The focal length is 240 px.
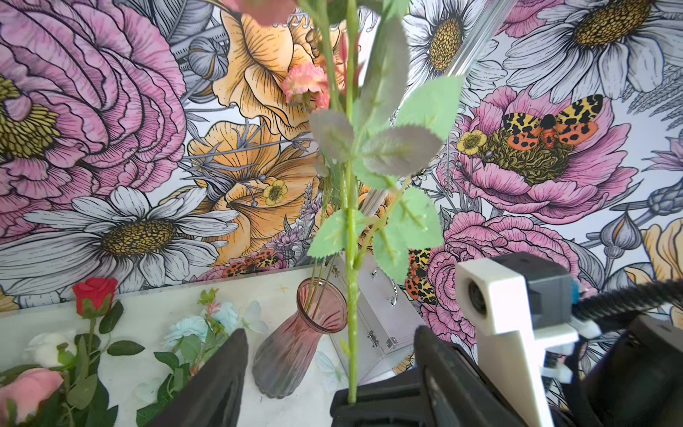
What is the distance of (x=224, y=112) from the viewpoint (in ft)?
1.278

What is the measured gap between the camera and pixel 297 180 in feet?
1.873

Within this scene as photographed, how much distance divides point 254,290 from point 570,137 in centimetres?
77.9

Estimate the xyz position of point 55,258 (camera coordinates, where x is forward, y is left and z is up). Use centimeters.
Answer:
(37.6, 43.9, -7.6)

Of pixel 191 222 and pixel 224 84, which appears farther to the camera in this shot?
pixel 191 222

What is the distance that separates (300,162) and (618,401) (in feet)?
1.676

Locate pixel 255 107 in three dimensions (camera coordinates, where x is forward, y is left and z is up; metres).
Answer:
(0.413, 0.136, 0.161)

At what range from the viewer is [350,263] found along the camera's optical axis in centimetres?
12.8

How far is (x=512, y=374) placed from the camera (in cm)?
13.2

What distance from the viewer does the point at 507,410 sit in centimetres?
6.0

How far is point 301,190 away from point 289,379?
0.370 m

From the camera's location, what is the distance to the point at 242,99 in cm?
39.3

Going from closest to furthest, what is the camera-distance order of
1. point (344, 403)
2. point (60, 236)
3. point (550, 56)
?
point (344, 403) → point (60, 236) → point (550, 56)

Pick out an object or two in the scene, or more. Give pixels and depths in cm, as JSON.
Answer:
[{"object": "tinted vase", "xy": [292, 354], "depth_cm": 41.8}]

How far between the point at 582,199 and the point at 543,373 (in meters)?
0.497

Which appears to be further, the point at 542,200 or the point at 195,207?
the point at 542,200

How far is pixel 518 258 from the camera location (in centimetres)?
13.9

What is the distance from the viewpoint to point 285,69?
0.405 meters
